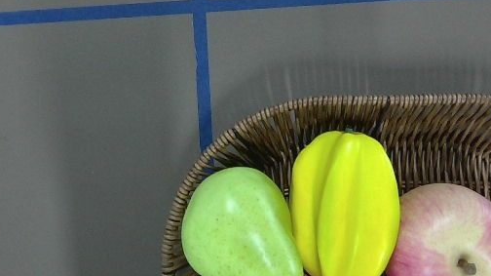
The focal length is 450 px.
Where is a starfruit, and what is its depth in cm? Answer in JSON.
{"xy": [347, 208], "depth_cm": 27.3}
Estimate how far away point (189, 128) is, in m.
0.343
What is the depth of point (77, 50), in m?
0.343
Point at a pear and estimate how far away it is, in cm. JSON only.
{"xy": [238, 237], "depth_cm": 26.4}
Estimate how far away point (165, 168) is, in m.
0.345
